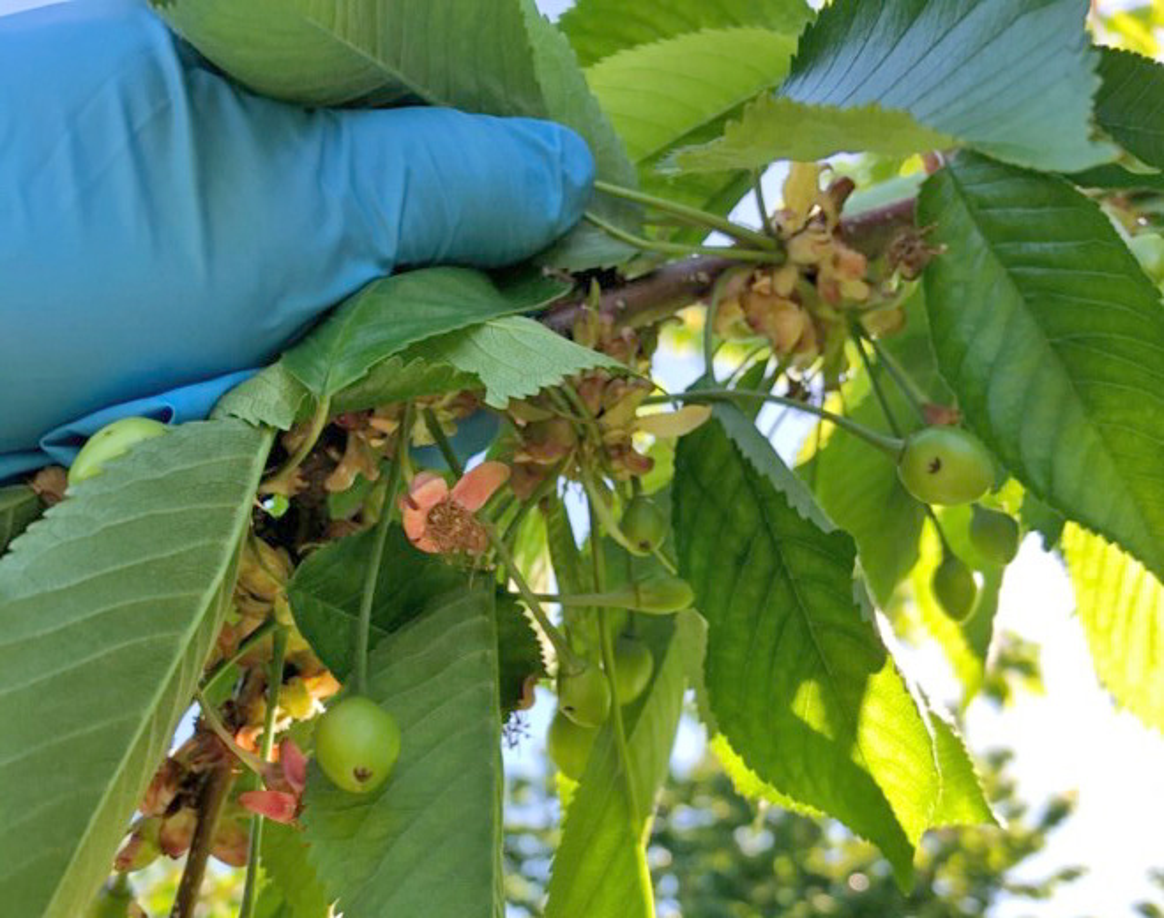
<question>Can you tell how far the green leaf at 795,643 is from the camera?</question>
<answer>34 cm</answer>
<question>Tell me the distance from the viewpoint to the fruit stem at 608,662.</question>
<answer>34 cm</answer>
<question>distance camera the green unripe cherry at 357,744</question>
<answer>29 cm</answer>
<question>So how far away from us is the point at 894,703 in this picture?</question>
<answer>33 cm</answer>
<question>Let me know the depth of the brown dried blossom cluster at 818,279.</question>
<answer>35 cm</answer>
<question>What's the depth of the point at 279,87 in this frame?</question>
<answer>31 cm</answer>
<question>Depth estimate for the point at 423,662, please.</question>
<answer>30 cm</answer>
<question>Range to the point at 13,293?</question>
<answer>29 cm</answer>
